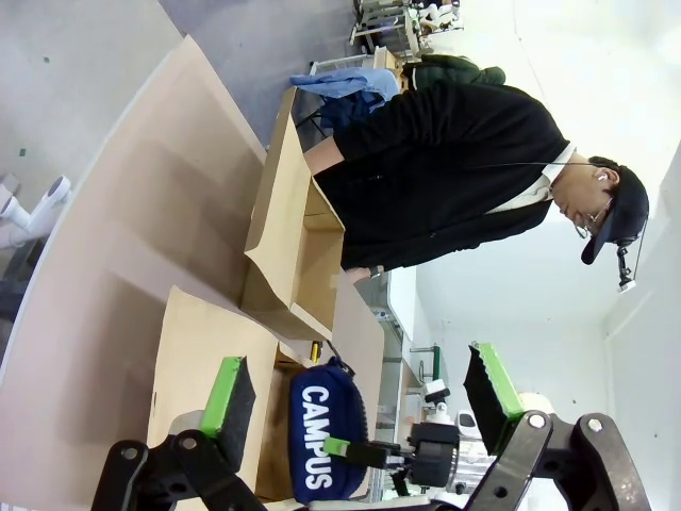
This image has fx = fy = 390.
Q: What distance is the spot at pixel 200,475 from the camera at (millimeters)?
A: 79
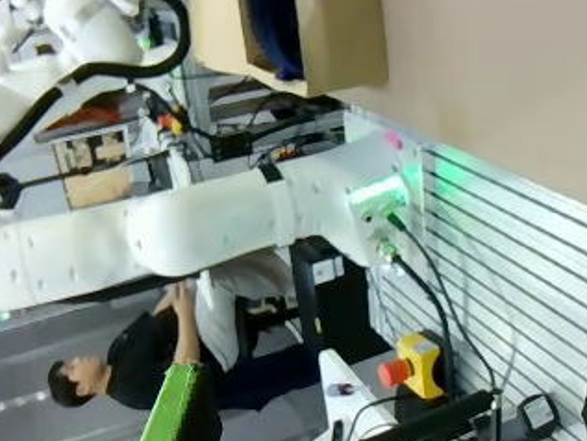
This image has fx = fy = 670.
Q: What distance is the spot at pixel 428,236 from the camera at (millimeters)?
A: 934
